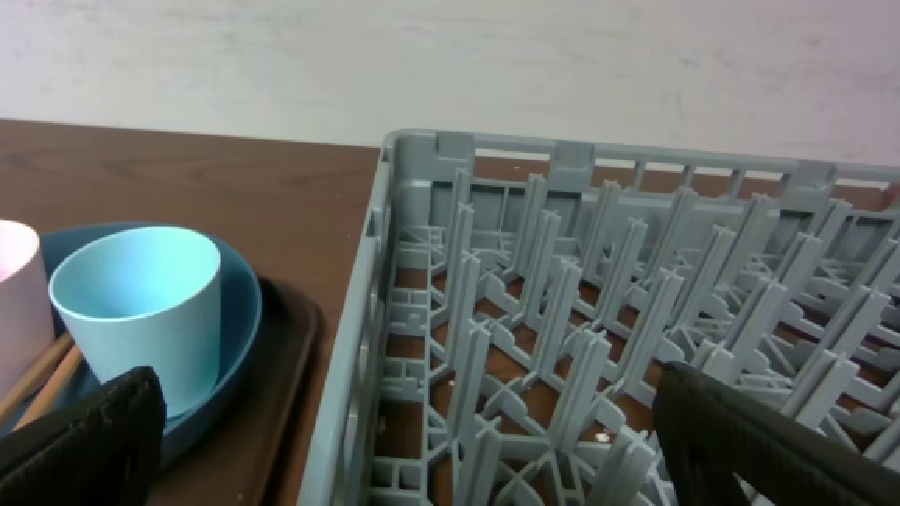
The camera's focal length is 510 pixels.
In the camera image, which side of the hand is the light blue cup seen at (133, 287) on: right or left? Left
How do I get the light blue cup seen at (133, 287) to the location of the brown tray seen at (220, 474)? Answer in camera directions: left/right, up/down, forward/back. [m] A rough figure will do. Right 0.06 m; down 0.09 m; back 0.03 m
